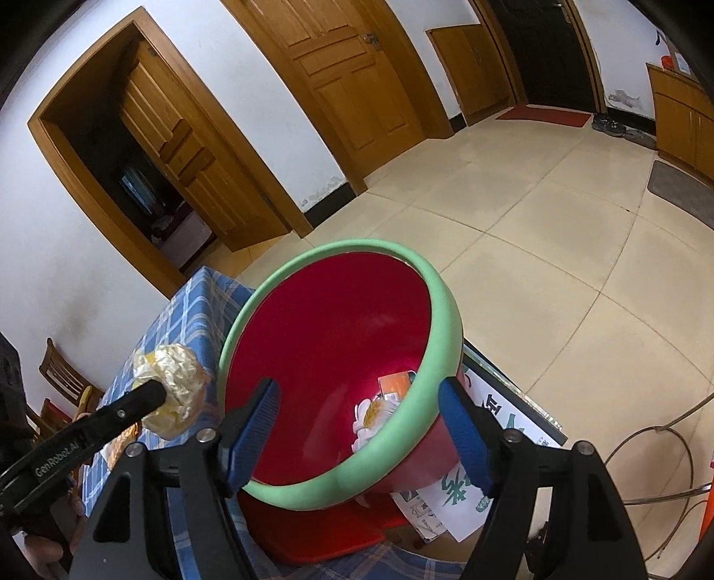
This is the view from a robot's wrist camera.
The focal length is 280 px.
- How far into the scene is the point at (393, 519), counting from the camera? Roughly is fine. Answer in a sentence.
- It's about 28 cm away.
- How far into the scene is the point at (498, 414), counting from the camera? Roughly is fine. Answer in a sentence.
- It's about 31 cm away.
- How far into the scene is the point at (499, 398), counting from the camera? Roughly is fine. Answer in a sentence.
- It's about 32 cm away.
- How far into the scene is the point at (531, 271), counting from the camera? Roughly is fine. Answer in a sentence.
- It's about 73 cm away.
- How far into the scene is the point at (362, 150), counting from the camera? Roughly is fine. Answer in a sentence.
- It's about 170 cm away.
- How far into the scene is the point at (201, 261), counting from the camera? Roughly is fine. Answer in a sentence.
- It's about 275 cm away.
